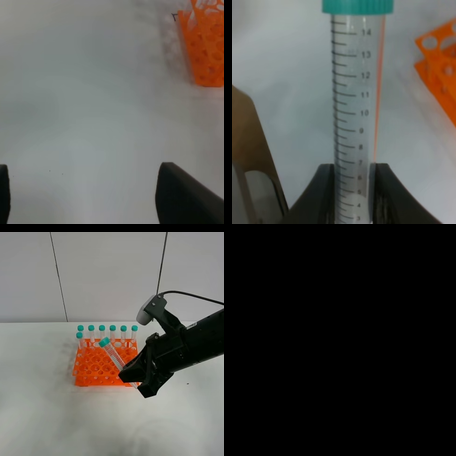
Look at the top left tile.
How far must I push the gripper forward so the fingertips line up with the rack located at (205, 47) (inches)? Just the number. 12.5
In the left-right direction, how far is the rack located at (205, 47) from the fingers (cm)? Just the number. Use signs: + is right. 18.5
